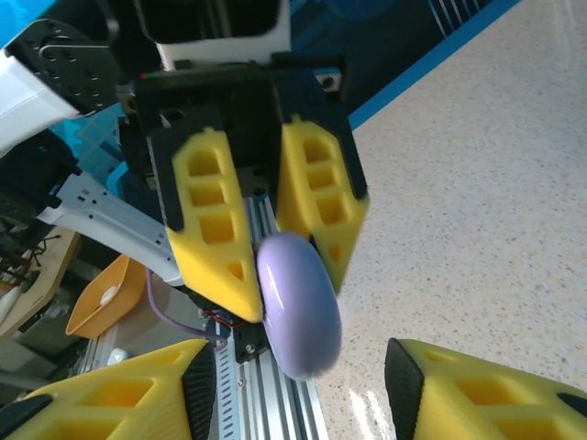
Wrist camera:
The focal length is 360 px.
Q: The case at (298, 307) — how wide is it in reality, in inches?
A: Around 0.8in across.
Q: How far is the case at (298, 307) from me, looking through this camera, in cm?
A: Approximately 10.0cm.
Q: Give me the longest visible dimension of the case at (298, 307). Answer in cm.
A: Somewhere around 4.4cm.
